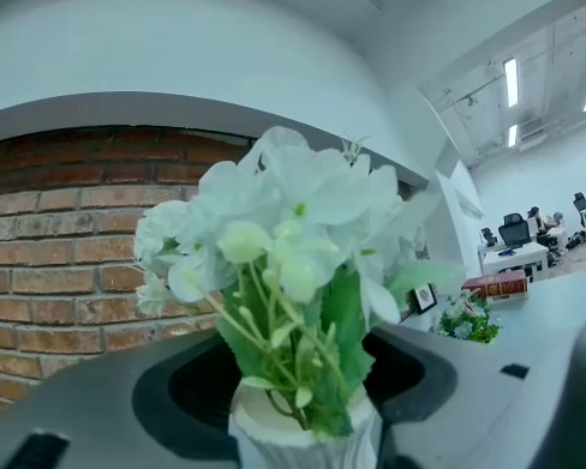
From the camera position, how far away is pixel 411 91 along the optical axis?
91.5cm

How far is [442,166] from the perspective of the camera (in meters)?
0.94

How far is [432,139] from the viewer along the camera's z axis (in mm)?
867

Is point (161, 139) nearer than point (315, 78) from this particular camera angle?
Yes

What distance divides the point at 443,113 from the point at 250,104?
12.514 ft

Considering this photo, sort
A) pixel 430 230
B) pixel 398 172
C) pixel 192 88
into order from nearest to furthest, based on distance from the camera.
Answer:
pixel 192 88
pixel 398 172
pixel 430 230

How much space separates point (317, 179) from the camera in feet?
0.23

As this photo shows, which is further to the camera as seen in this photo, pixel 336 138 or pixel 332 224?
pixel 336 138

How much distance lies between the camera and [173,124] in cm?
35.5

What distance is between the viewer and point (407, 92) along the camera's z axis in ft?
3.08

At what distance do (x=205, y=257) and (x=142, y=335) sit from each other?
15.10 inches

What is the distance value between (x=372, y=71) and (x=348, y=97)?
3.362ft

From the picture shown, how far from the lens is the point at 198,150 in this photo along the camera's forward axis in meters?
0.43

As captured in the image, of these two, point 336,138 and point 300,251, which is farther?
point 336,138

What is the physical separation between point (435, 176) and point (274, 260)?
1262mm

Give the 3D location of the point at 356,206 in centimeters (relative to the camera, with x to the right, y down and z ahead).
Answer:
(2.4, -1.1, 6.7)

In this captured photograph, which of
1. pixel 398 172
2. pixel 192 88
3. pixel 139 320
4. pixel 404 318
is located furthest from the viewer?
pixel 398 172

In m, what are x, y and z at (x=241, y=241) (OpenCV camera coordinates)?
(-0.018, 0.003, 0.062)

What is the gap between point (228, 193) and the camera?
72 millimetres

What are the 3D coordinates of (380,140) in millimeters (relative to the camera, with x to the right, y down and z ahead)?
(376, -409, 685)

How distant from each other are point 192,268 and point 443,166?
1.45 meters

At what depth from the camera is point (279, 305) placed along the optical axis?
0.201 ft

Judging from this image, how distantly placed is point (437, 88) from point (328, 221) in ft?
6.04
